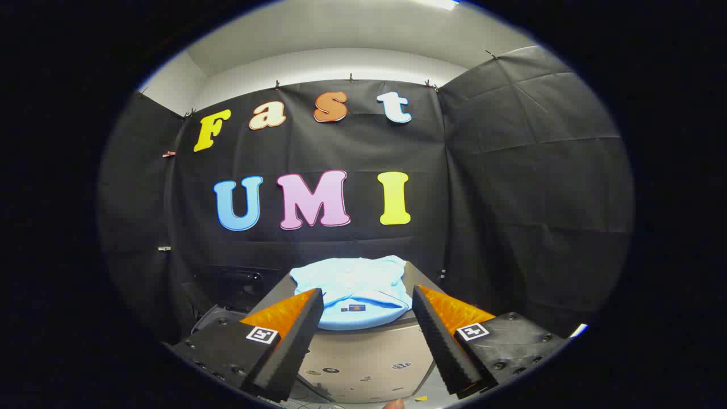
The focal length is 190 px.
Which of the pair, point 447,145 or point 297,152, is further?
point 447,145

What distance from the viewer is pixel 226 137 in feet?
2.593

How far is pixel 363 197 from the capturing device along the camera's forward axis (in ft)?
2.992

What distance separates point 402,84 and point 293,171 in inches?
37.70

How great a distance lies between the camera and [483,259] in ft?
2.488

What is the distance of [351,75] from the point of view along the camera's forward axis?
0.895m

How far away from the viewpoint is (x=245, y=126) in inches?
31.95

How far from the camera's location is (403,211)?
0.940 metres

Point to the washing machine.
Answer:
(363, 358)

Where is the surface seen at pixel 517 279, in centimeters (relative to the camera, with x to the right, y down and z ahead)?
(64.8, 33.8, 56.4)

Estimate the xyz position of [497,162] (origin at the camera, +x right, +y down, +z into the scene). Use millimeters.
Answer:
(584, -258, 667)

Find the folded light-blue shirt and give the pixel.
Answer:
(354, 284)

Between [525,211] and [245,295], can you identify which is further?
[525,211]

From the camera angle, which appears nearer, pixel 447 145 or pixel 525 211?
pixel 525 211

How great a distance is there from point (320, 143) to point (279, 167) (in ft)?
0.842

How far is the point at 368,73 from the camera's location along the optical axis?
0.914 metres

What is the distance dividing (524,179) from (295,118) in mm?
1180

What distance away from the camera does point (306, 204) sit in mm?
873

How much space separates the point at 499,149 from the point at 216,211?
1.485 meters
